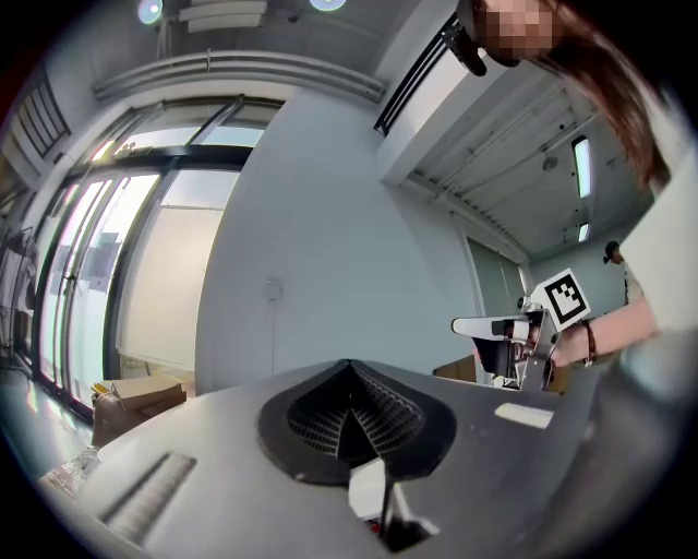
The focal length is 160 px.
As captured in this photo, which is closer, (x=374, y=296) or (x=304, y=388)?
(x=304, y=388)

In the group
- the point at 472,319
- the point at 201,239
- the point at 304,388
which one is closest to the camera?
the point at 304,388

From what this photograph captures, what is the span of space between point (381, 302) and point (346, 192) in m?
0.897

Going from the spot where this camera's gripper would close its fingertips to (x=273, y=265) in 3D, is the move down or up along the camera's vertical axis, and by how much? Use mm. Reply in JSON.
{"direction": "up", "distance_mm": 119}

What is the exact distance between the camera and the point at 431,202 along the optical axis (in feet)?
5.601

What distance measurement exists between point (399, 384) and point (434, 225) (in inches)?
72.91

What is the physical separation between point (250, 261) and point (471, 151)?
230.1 cm

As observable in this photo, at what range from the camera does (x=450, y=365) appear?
1076 mm

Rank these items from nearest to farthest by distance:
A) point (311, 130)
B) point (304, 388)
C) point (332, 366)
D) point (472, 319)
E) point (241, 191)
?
point (304, 388) < point (332, 366) < point (472, 319) < point (241, 191) < point (311, 130)

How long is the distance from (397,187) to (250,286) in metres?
1.607

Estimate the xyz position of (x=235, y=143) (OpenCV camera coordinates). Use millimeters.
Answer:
(-1357, -1604, 1395)

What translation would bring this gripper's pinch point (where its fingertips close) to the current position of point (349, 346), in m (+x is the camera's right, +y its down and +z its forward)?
(-0.003, 0.332, 0.766)

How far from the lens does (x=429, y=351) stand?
106.6 centimetres

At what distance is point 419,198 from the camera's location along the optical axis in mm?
1646

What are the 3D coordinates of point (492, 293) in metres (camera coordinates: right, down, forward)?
(2.172, 0.234, 2.015)

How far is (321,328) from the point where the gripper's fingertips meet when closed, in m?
0.790

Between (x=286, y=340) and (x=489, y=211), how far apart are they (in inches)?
124.36

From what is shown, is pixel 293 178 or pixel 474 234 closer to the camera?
pixel 293 178

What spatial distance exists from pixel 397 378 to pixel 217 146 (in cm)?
227.8

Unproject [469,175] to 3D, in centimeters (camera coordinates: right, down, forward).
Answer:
(146.7, -124.7, 153.8)

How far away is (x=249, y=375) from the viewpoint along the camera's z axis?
25.43 inches

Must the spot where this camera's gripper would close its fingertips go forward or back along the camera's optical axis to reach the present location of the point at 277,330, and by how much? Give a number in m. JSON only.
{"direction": "forward", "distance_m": 0.658}

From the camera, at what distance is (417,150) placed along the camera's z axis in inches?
44.35

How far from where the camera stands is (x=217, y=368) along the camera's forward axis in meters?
0.594

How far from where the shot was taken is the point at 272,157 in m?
1.079

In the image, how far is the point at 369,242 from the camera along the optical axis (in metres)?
1.150

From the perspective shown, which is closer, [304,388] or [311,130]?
[304,388]
